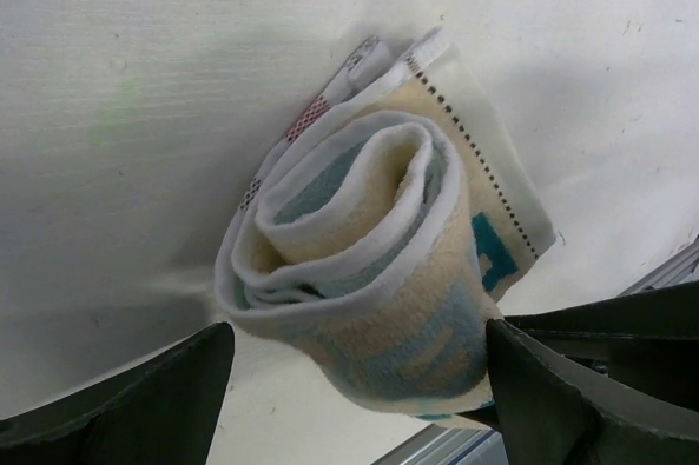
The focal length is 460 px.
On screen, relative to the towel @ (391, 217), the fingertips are lower.
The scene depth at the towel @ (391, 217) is 0.11m.
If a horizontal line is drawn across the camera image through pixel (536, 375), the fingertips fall above it.
